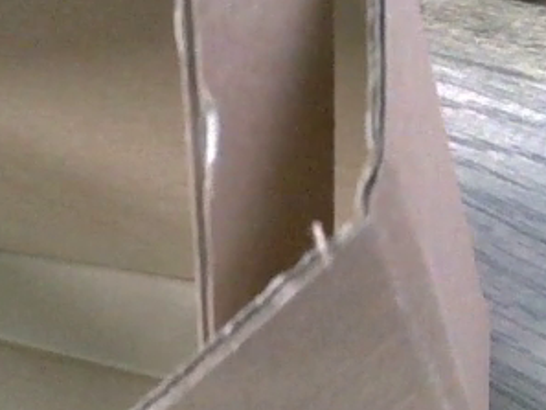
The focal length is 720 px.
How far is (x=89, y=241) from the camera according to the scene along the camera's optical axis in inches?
7.52

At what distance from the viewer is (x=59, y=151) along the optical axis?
0.413 ft

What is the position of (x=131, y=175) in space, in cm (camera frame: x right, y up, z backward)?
(-2.6, 0.5, -12.9)

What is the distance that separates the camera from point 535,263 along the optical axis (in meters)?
0.19

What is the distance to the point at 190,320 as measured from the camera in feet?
0.67

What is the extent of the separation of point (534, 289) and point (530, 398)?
2.9 centimetres

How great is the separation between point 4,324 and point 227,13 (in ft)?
0.65

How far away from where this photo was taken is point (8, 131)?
0.12 metres

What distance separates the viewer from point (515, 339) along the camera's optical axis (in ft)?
0.59

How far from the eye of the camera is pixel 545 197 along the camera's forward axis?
0.20m

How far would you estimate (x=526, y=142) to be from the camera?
21.7cm

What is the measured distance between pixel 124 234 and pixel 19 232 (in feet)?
0.16

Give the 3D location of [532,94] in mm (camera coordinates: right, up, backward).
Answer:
(76, 33, -227)

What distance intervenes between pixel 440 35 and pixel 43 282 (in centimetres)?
15.7

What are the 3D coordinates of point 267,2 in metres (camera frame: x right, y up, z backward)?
(-0.001, 0.015, -0.055)

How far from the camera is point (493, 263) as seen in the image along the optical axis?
19.4 cm
